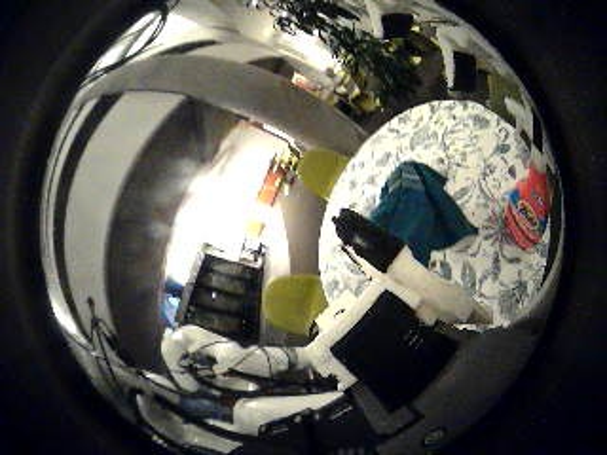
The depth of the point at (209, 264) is 3.29 m.
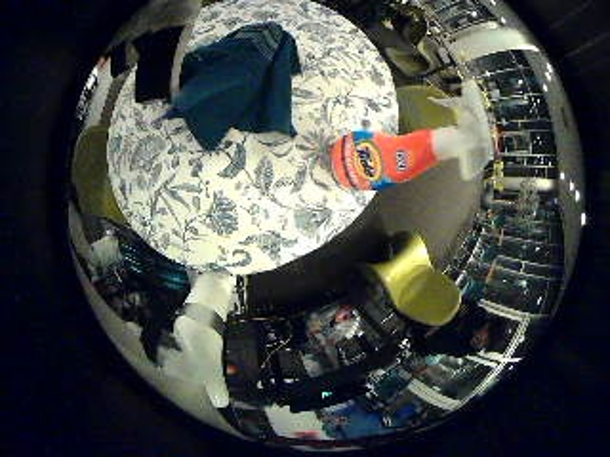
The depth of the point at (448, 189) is 1.99 m.
